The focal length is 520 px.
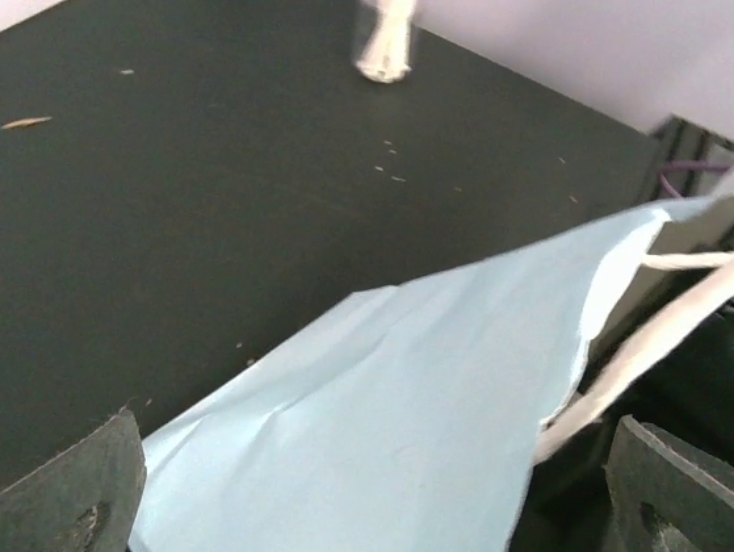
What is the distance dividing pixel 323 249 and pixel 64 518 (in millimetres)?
412

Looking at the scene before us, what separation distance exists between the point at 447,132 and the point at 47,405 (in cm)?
46.6

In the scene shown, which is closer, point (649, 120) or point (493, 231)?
point (493, 231)

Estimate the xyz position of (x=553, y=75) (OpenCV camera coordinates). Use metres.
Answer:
(0.257, -0.275, 0.697)

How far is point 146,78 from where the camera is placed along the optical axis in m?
0.578

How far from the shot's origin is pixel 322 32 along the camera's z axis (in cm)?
66.0

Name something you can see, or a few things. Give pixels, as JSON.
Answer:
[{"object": "light-blue bag", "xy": [386, 437]}]

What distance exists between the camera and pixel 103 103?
1.804 feet

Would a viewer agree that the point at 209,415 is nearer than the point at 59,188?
Yes

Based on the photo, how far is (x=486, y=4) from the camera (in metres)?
0.677

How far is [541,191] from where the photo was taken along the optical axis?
1.816 feet

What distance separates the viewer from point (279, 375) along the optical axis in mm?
396

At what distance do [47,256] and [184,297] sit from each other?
0.414 ft

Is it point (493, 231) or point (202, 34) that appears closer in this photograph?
point (493, 231)

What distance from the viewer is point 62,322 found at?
0.415 metres

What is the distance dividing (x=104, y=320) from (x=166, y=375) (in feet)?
0.240

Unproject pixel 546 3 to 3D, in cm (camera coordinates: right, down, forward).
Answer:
(22.7, -34.4, 63.7)

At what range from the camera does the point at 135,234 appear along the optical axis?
466 mm
